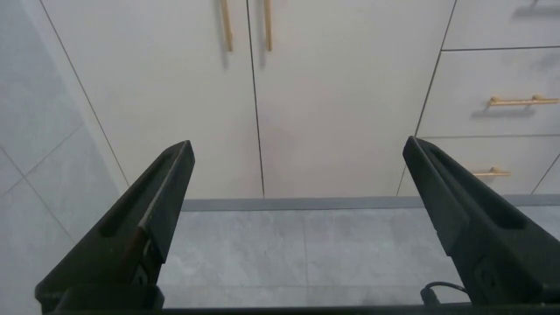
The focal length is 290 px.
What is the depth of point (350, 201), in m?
1.004
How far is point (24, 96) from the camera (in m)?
0.545
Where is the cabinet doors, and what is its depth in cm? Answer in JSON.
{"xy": [332, 96], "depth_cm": 69.7}
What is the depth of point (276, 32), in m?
0.599
